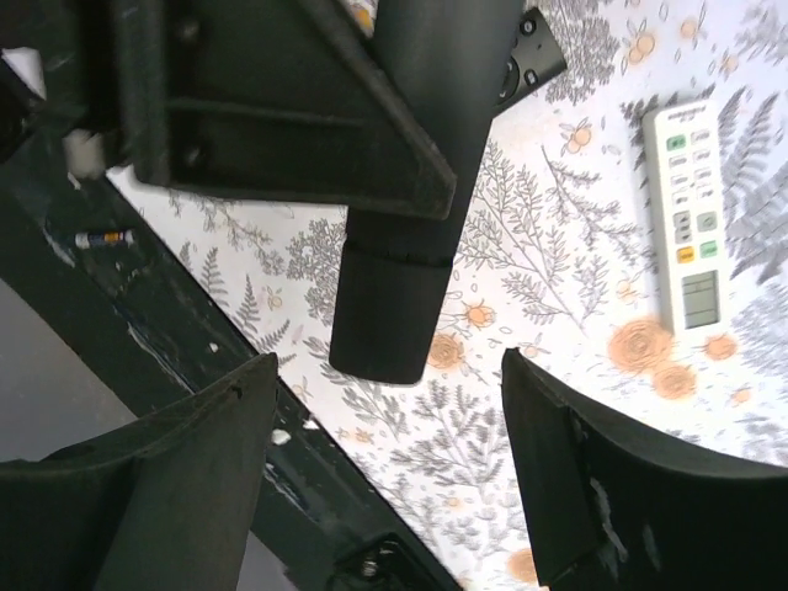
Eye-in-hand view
The straight-line distance between the gripper tips and the black remote control at (537, 60) is 217 mm.
To center on the battery, the arm must translate left.
